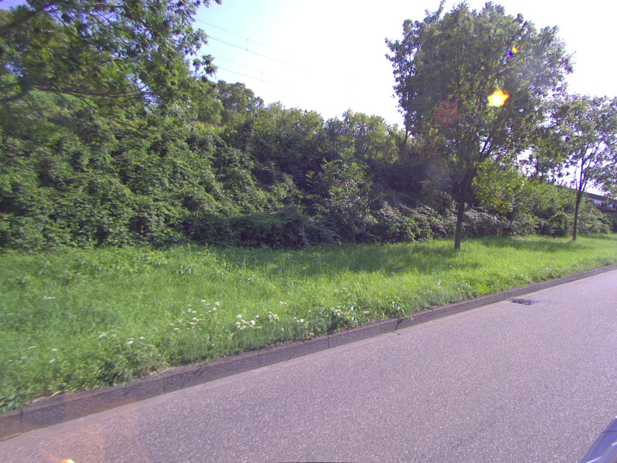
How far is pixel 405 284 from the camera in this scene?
23.2ft

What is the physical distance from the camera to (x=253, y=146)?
56.3 feet

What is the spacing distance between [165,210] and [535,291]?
958cm

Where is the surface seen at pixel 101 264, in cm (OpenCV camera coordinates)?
(-383, 59, 722)

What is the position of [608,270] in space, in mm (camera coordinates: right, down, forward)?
(10412, 1303, 12989)

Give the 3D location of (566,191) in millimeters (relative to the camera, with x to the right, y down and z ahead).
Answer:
(22340, -3292, 32380)

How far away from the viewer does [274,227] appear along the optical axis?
38.1 ft

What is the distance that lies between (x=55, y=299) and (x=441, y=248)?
1296 cm

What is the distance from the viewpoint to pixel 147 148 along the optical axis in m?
15.3

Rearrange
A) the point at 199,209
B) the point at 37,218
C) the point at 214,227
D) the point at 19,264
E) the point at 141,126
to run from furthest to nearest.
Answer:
the point at 199,209
the point at 214,227
the point at 37,218
the point at 19,264
the point at 141,126

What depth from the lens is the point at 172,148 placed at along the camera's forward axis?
46.4ft

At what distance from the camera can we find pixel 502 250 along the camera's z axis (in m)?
15.7

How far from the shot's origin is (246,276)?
7.36 meters

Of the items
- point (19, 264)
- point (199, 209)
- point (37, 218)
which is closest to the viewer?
point (19, 264)

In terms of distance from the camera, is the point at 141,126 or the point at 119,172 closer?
the point at 141,126

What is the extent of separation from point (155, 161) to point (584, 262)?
14.6 metres

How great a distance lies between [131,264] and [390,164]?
20.7 m

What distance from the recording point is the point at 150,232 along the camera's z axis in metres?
10.1

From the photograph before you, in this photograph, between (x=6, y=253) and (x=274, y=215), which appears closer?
(x=6, y=253)

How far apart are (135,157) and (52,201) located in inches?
143

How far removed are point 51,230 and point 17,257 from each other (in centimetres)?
135

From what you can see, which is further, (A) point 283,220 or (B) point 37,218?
(A) point 283,220

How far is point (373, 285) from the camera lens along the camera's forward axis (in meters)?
7.02
